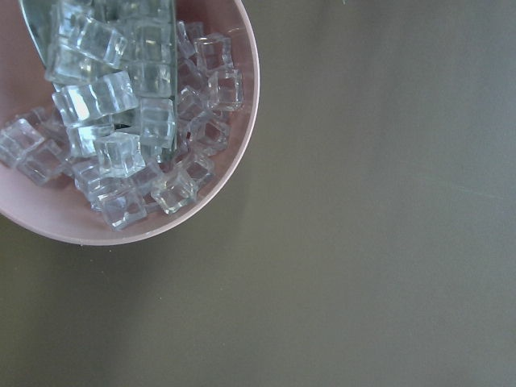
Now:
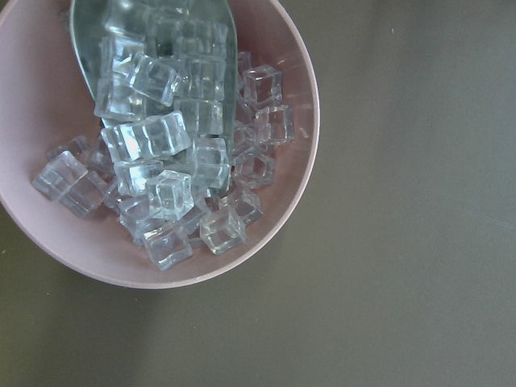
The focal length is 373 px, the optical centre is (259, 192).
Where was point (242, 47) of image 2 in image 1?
[193, 16]
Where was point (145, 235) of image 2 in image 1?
[99, 197]
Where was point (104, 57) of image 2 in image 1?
[53, 24]
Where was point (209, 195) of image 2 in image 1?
[161, 159]
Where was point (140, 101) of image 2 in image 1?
[90, 67]
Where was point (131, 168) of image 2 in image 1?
[81, 129]
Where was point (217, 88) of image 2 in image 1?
[163, 51]
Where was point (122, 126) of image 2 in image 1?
[69, 87]
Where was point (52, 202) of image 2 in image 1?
[11, 170]
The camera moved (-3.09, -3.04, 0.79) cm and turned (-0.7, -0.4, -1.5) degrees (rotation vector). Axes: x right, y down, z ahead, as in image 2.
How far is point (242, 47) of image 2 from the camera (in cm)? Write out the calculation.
Match in image 1: (193, 16)
Lens distortion: small
With the camera's turn undone = (193, 16) rotated by (0.7, 0.4, 1.5) degrees = (200, 9)
Shift in x = 200 - 242 = -42 px
Pixels from centre = 200 - 259 = -59 px
Depth = (focal length * move right - pixels from centre * move ahead) / shift = (373 * (-3.09) - (-59) * 0.79) / (-42) = (-1152.57 - (-46.61)) / (-42) = -1105.96 / (-42) = 26.3 cm
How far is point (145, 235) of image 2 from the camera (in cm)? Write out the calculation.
Match in image 1: (99, 197)
Lens distortion: small
With the camera's turn undone = (99, 197) rotated by (0.7, 0.4, 1.5) degrees = (102, 188)
Shift in y = 188 - 235 = -47 px
Pixels from centre = 188 - 192 = -4 px
Depth = (focal length * move down - pixels from centre * move ahead) / shift = (373 * (-3.04) - (-4) * 0.79) / (-47) = (-1133.92 - (-3.16)) / (-47) = -1130.76 / (-47) = 24.1 cm
